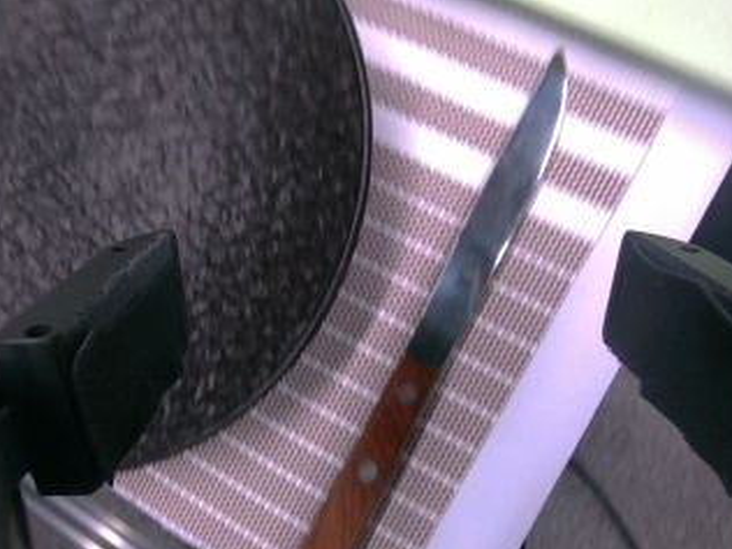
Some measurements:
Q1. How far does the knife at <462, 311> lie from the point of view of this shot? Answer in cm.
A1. 15.8cm

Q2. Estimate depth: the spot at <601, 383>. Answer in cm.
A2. 15.4cm

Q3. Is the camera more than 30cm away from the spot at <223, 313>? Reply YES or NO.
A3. NO

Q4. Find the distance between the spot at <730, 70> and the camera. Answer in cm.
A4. 14.7cm

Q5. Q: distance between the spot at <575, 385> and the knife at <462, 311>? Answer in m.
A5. 0.041m

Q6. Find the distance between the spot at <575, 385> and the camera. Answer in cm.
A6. 15.5cm

